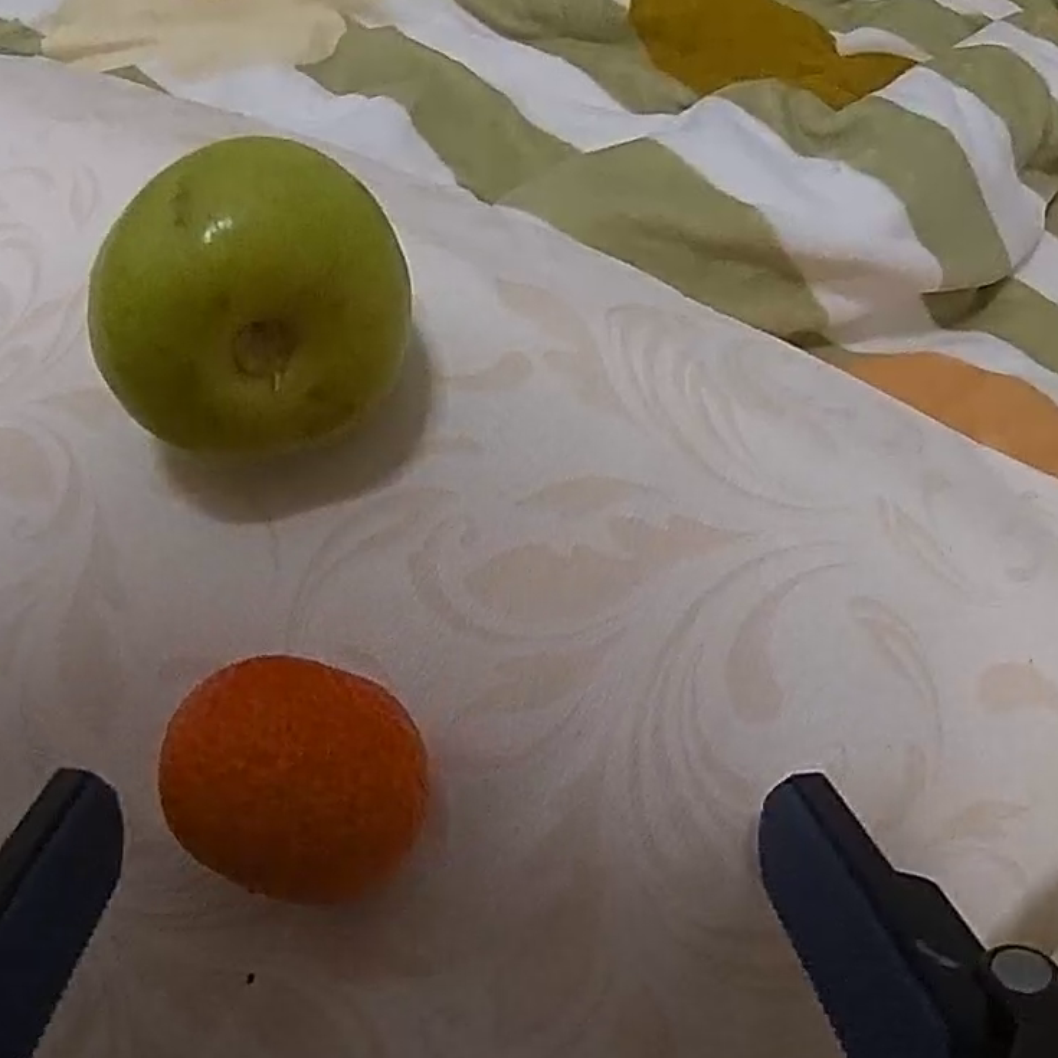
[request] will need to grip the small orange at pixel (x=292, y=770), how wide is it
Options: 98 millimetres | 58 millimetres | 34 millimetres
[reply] 34 millimetres
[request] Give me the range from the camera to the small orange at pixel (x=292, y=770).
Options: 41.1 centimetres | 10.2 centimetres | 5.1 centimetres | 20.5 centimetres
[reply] 10.2 centimetres
